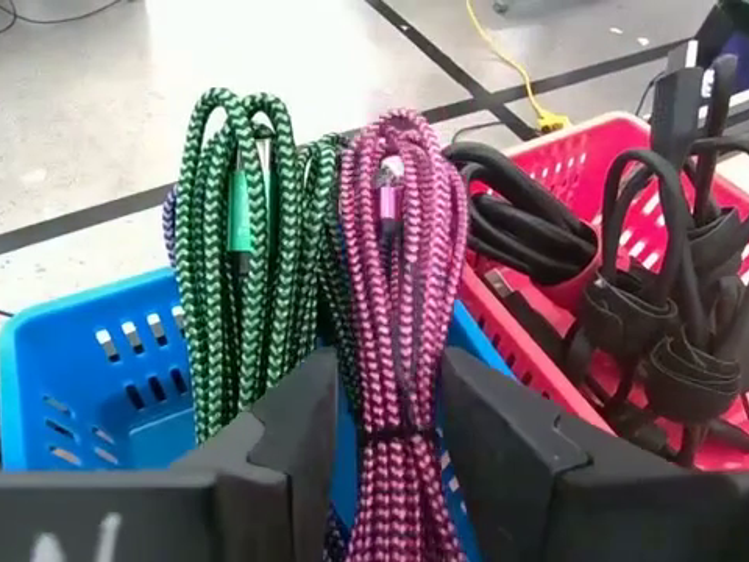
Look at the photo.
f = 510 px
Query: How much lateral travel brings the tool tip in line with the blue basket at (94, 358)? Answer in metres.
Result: From here, 0.08 m to the left.
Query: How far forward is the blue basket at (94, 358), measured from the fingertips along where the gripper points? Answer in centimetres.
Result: The blue basket at (94, 358): 3 cm.
